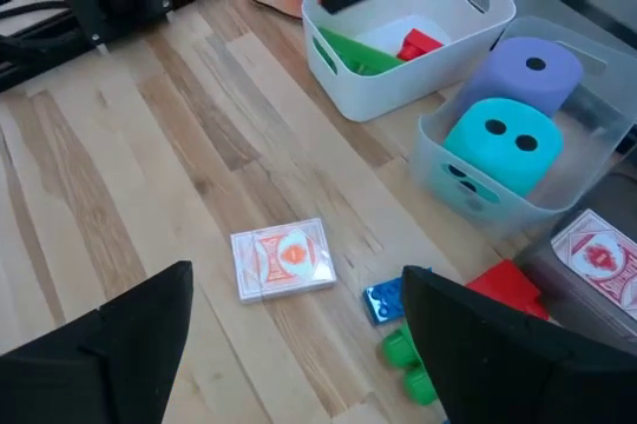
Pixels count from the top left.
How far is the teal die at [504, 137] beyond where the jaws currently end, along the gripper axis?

about 9.2 inches

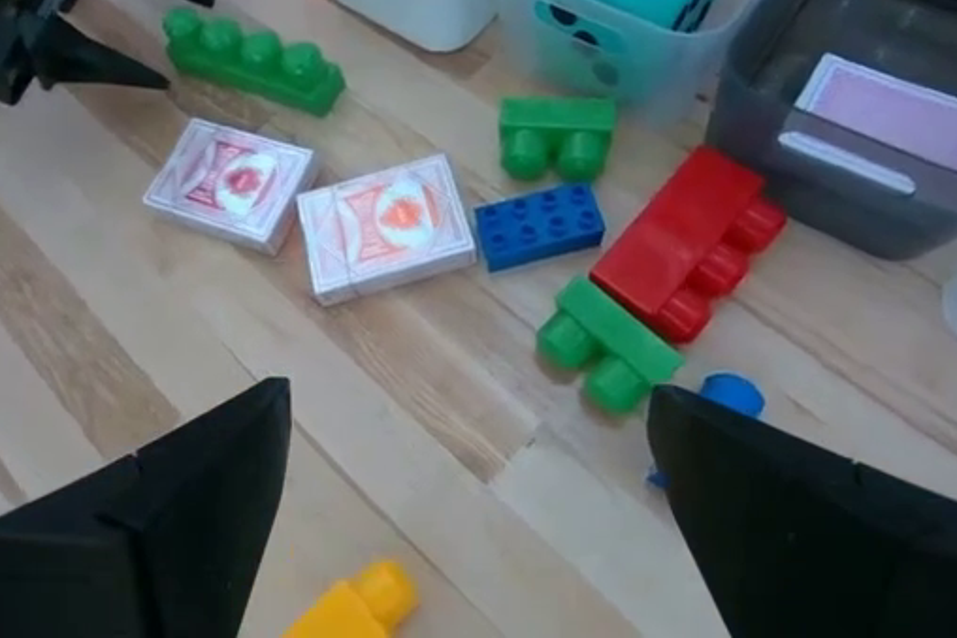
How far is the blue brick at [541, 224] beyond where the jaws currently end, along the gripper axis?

about 9.0 inches

